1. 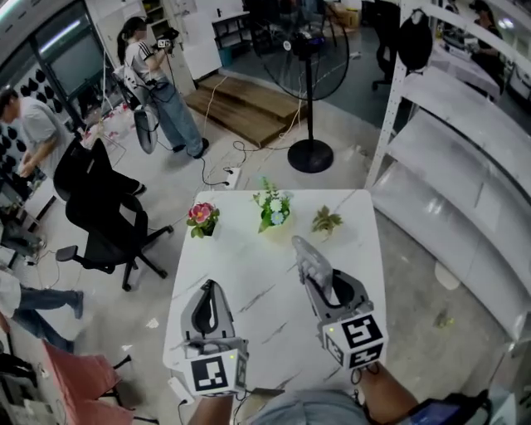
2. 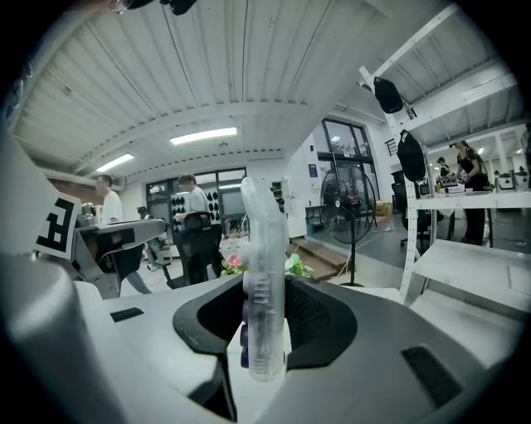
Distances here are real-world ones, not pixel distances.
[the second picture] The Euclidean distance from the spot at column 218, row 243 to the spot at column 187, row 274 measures forty-two centimetres.
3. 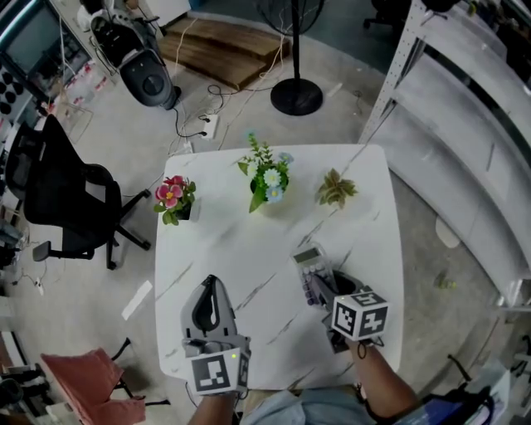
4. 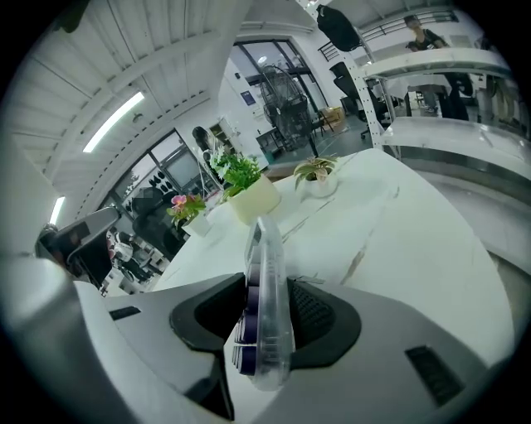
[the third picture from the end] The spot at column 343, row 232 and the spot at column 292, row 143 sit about two hundred seventy-three centimetres from each other.
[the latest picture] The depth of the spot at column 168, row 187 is two hundred eighty-seven centimetres.
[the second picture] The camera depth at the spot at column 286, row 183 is three hundred eight centimetres.
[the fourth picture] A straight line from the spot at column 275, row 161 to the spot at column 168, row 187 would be two hundred ninety-seven centimetres long.
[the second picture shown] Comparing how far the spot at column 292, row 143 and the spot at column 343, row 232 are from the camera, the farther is the spot at column 292, row 143.
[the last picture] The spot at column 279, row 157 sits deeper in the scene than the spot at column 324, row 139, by seventy-eight centimetres.
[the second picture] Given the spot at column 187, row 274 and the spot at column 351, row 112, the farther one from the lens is the spot at column 351, row 112.
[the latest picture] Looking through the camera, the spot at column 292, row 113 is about ninety centimetres away.
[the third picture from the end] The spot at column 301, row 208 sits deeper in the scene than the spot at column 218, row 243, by two hundred centimetres.
